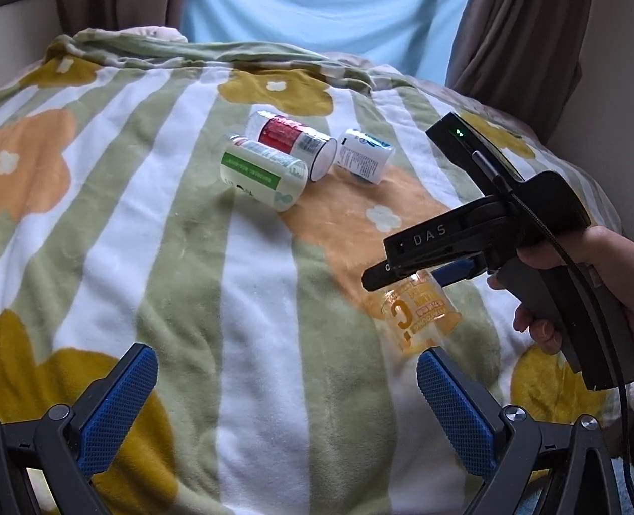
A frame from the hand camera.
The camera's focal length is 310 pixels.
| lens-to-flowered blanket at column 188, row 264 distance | 26.7 cm |
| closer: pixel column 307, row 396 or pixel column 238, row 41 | Pixel column 307, row 396 |
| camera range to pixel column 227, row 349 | 22.6 cm |
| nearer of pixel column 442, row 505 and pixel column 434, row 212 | Pixel column 442, row 505 |
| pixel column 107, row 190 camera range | 30.9 cm |
